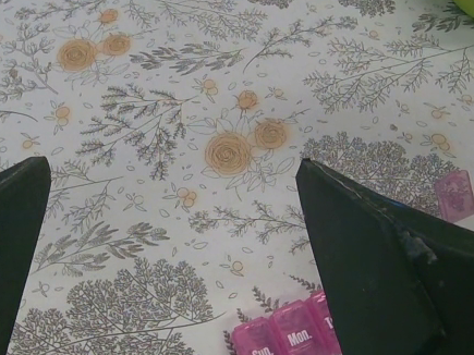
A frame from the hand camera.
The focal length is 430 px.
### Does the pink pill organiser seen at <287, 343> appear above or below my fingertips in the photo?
Below.

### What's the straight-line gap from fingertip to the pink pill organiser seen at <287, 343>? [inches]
7.6 inches.

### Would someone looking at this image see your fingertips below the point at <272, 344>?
No.

